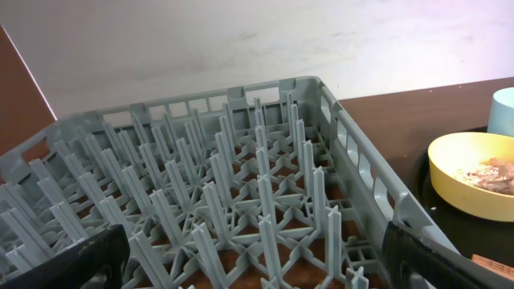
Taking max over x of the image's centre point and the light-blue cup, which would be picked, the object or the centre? the object
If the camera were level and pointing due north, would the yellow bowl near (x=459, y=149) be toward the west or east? east
